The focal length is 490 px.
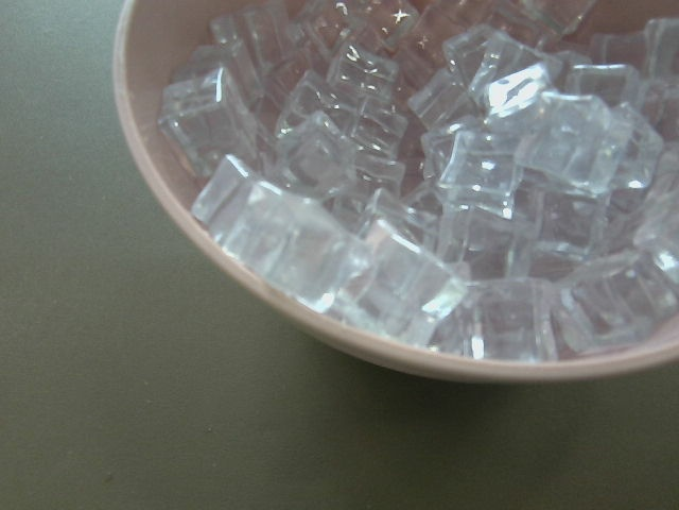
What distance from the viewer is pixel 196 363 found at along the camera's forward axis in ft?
0.63

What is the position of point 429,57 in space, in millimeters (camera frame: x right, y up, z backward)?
(40, 89, -221)

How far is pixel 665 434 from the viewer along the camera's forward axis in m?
0.18

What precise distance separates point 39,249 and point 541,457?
220 mm

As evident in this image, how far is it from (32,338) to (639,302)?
0.701 feet

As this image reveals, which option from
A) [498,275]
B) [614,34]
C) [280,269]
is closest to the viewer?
[280,269]

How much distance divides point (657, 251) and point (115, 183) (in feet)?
0.71

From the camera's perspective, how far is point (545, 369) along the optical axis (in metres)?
0.10

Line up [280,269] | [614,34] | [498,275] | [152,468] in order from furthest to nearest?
[614,34] → [152,468] → [498,275] → [280,269]

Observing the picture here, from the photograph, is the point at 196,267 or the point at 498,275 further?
the point at 196,267

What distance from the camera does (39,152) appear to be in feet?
0.78

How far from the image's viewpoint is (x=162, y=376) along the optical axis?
0.19m

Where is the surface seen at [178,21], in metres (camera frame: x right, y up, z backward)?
(-0.050, 0.073, -0.153)

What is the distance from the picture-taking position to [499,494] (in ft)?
0.57

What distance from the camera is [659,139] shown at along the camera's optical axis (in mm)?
160

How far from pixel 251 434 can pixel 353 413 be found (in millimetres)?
38

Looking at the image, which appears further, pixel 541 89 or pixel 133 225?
pixel 133 225

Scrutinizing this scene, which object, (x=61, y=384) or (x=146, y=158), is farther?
(x=61, y=384)

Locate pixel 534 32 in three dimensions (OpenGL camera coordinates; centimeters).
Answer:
(8.3, 9.7, -21.2)

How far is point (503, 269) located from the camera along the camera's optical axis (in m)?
0.15

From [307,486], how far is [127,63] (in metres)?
0.15

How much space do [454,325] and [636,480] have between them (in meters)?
0.11

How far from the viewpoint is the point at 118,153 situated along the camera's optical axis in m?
0.24
